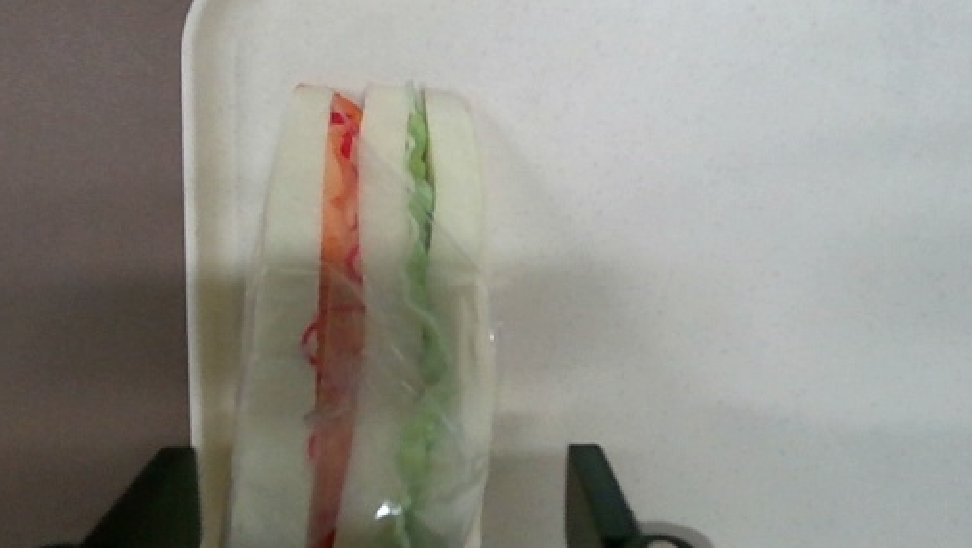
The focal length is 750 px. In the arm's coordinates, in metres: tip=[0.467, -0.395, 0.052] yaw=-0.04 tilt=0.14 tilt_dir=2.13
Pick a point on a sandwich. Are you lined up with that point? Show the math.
Sandwich: pixel (367, 364)
Where the gripper would land: (420, 458)
Offset right in the image ~ -0.010 m
Offset up in the image ~ 0.022 m
Image right, in the arm's axes = (cos(yaw), sin(yaw)) = (cos(-0.04), sin(-0.04)) = (0.999, -0.040)
Image up, in the arm's axes = (-sin(yaw), cos(yaw)) = (0.040, 0.999)
Move = offset right * image right + offset up * image up = -0.010 * (0.999, -0.040) + 0.022 * (0.040, 0.999) = (-0.009, 0.022) m
Target = tip + move = (0.467, -0.395) + (-0.009, 0.022) = (0.458, -0.373) m
Length of the move = sqrt((-0.009)**2 + 0.022**2) = 0.024 m
Lined up (within 0.02 m)? 0.024 >= 0.02, so no
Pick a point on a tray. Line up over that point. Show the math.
Tray: pixel (778, 231)
Where the gripper would land: (420, 458)
Offset right in the image ~ 0.091 m
Offset up in the image ~ 0.047 m
Image right, in the arm's axes = (cos(yaw), sin(yaw)) = (cos(-0.04), sin(-0.04)) = (0.999, -0.040)
Image up, in the arm's axes = (-sin(yaw), cos(yaw)) = (0.040, 0.999)
Move = offset right * image right + offset up * image up = 0.091 * (0.999, -0.040) + 0.047 * (0.040, 0.999) = (0.093, 0.043) m
Target = tip + move = (0.467, -0.395) + (0.093, 0.043) = (0.560, -0.352) m
Length of the move = sqrt(0.093**2 + 0.043**2) = 0.102 m
Lined up before moving (within 0.02 m)? 0.102 >= 0.02, so no
